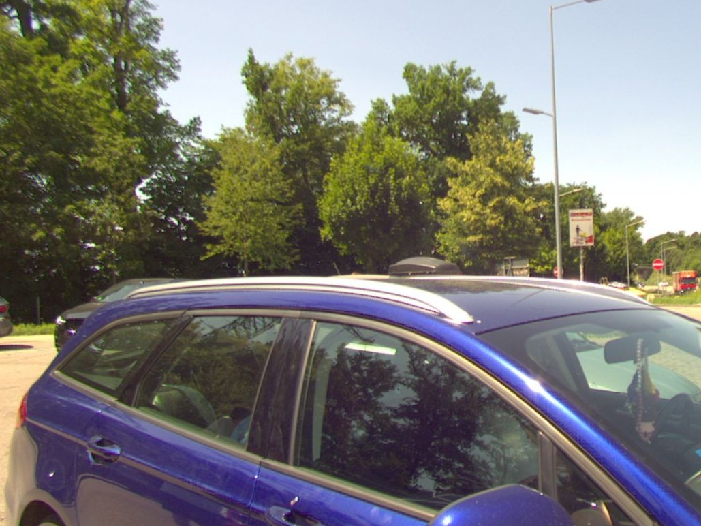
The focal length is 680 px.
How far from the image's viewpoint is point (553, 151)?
26.3 metres

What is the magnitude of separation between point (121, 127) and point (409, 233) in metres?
14.9

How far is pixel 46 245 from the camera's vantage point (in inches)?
1146

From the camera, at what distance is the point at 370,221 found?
35.0 metres

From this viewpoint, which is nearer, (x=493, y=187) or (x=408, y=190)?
(x=493, y=187)

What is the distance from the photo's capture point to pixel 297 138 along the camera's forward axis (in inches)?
1923

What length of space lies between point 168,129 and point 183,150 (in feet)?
5.60

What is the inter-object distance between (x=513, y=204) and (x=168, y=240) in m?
23.9

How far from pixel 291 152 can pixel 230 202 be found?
13.6 m

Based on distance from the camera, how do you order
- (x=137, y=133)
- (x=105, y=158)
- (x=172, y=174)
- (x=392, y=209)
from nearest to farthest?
(x=105, y=158)
(x=392, y=209)
(x=137, y=133)
(x=172, y=174)

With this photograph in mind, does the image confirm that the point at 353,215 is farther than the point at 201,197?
No

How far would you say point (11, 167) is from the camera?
26914 millimetres

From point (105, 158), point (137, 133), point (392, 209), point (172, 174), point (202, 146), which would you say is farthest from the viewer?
point (202, 146)

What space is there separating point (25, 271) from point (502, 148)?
20.0m

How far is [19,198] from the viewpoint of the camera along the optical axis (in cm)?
3178

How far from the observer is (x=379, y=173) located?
3562 centimetres

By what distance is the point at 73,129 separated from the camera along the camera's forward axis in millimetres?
31565

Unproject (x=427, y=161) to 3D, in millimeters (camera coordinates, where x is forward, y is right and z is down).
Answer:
(74621, 8686, -10886)

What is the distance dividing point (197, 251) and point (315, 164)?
14038 mm

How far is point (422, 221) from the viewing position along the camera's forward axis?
38.4 meters

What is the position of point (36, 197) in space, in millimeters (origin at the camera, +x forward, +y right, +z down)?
(32203, -13446, -2773)

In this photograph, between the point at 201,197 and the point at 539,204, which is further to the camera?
the point at 201,197

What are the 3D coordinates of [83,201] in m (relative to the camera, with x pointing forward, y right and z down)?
(28.35, -10.16, -2.30)
